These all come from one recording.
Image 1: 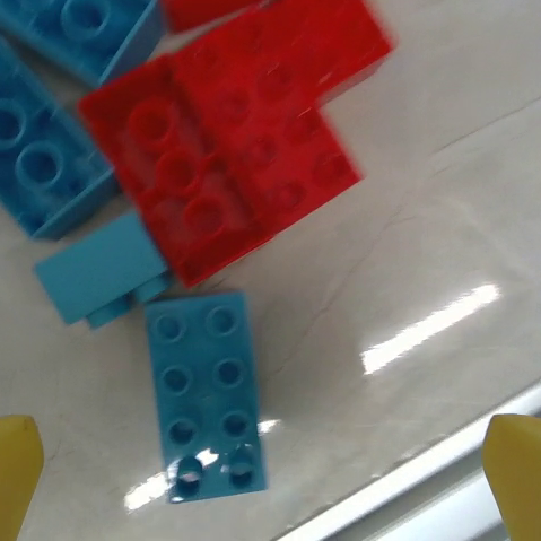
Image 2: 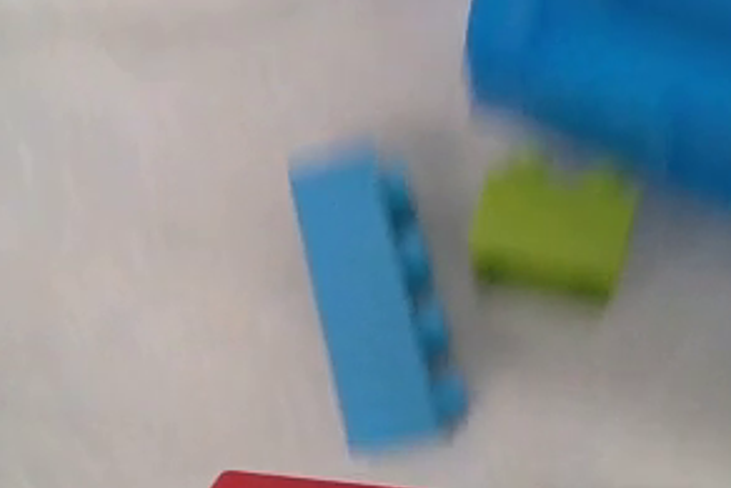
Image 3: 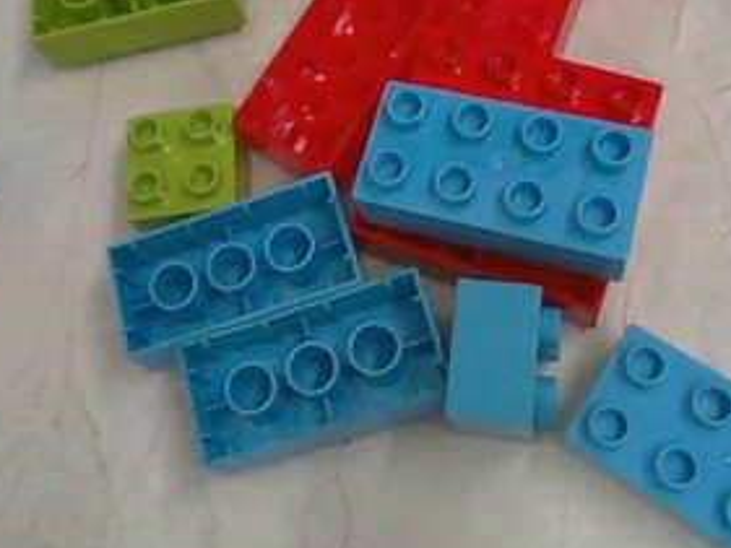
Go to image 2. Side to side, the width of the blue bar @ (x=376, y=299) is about 1.0 inches.
